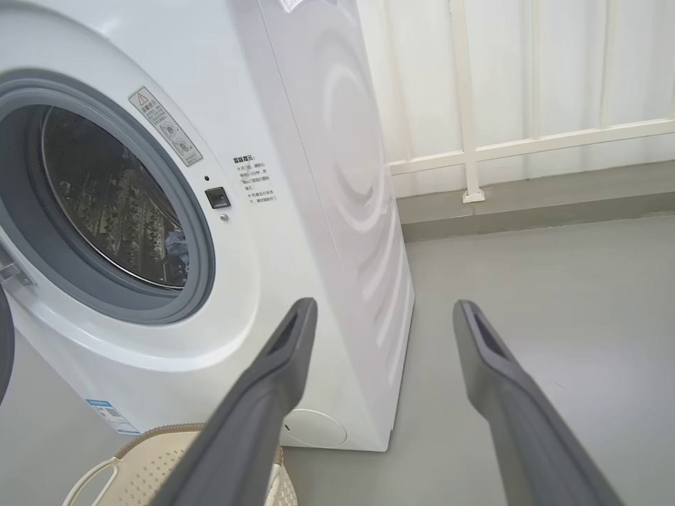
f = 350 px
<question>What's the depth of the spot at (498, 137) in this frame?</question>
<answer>0.999m</answer>
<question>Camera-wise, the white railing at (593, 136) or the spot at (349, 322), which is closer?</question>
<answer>the spot at (349, 322)</answer>
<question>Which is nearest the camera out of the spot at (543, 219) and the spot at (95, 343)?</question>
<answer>the spot at (95, 343)</answer>
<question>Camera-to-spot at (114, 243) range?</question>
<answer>0.598m</answer>
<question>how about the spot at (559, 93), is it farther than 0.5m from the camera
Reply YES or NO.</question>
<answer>YES</answer>
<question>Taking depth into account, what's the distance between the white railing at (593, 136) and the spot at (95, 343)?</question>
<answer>1.240m</answer>
